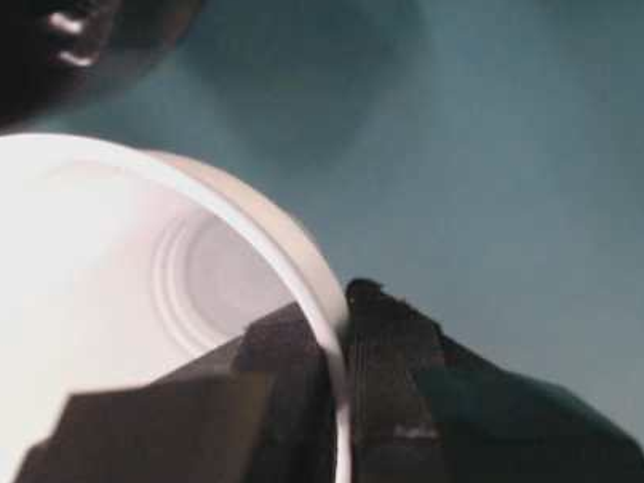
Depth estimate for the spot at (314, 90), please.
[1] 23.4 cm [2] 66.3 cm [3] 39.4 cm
[1]
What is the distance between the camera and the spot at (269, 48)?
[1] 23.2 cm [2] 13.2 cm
[1]
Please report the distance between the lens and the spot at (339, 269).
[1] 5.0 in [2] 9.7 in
[2]
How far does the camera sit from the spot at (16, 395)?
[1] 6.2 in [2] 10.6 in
[1]
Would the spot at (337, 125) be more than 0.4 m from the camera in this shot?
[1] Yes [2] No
[2]
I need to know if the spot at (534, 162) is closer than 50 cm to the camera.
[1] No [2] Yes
[2]
